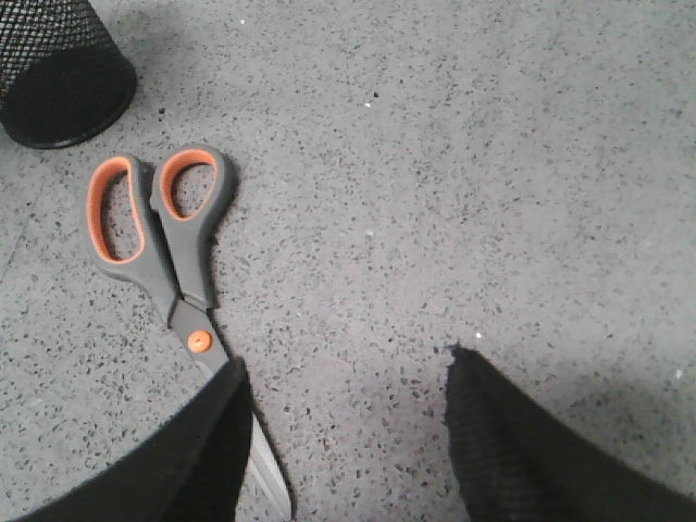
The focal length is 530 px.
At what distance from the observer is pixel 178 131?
303mm

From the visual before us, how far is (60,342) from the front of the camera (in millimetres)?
248

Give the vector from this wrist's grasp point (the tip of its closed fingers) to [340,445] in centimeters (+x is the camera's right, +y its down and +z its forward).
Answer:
(-0.5, 4.6, 9.5)

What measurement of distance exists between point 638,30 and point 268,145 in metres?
0.22

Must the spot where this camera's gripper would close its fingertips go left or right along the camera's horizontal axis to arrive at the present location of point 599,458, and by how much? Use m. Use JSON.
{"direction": "right", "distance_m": 0.033}

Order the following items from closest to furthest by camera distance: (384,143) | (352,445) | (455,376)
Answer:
(455,376) < (352,445) < (384,143)

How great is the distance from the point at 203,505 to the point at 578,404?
0.17 m

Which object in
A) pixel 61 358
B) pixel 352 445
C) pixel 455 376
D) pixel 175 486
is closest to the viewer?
pixel 175 486

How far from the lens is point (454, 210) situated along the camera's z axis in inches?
10.17

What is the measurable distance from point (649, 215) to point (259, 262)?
0.18 metres

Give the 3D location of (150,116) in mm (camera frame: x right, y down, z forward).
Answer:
(-117, -77, 312)

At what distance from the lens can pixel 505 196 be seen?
259 millimetres

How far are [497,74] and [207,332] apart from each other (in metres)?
0.21

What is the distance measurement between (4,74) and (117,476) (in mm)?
282

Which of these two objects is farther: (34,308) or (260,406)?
(34,308)

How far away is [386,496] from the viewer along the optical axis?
0.20 metres

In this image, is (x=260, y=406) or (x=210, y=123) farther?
(x=210, y=123)

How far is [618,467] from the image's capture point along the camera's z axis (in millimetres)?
71

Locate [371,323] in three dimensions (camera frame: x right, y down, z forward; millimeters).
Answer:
(9, 33, 235)

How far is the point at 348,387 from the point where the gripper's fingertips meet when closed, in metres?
0.11

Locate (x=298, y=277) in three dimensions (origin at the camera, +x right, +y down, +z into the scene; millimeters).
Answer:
(-25, 13, 250)

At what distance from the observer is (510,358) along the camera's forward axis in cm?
22.1

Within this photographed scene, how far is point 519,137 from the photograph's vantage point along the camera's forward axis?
27.5 cm

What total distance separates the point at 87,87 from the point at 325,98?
13.3 cm

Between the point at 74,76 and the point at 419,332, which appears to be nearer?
the point at 419,332

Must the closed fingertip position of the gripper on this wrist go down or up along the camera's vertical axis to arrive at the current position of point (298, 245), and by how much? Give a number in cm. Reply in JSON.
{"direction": "up", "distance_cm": 3.4}

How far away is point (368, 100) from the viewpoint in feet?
0.98
